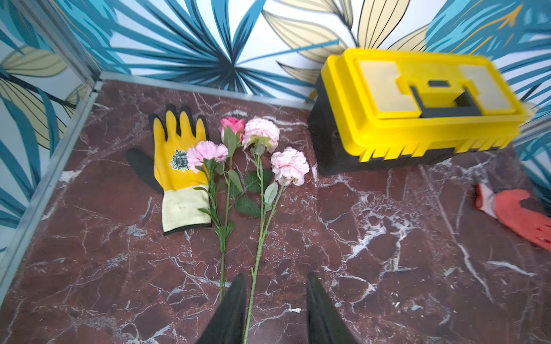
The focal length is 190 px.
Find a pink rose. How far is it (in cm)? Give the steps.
Location: (289, 165)
Opposite edges: (283, 150), (297, 185)
Size in pixels = sqrt((297 - 283)^2 + (185 - 150)^2) = 38 px
True size ≈ 7.5 cm
Depth = focal length * true size / size in pixels = 190 * 7.5 / 38 = 37.5 cm
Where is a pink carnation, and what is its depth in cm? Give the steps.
Location: (261, 129)
Opposite edges: (244, 132), (278, 137)
Size in pixels = sqrt((278 - 244)^2 + (137 - 132)^2) = 34 px
True size ≈ 6.7 cm
Depth = focal length * true size / size in pixels = 190 * 6.7 / 34 = 37.4 cm
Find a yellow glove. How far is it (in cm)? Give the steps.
Location: (180, 136)
Opposite edges: (177, 116), (186, 229)
Size in pixels = sqrt((186 - 177)^2 + (229 - 116)^2) = 113 px
True size ≈ 21.3 cm
Depth = focal length * true size / size in pixels = 190 * 21.3 / 113 = 35.8 cm
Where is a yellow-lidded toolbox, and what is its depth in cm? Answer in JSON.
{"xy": [404, 108], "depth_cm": 29.0}
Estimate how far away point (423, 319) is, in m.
0.358
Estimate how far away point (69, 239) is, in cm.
30.3
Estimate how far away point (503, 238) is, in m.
0.458
